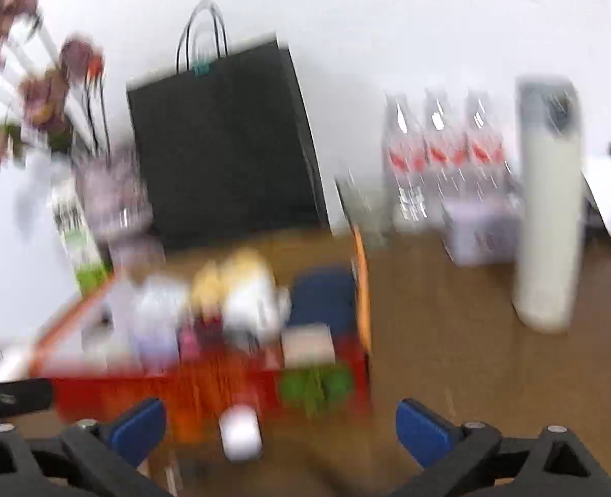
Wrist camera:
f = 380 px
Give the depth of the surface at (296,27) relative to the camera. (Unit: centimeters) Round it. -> 53 cm.
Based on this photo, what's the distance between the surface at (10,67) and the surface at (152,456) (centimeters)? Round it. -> 83 cm.
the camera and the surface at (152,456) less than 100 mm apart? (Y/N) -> N.
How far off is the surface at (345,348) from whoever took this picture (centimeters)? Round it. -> 24 cm.
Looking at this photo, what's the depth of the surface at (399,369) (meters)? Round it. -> 0.31 m.
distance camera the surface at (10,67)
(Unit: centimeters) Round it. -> 57 cm.
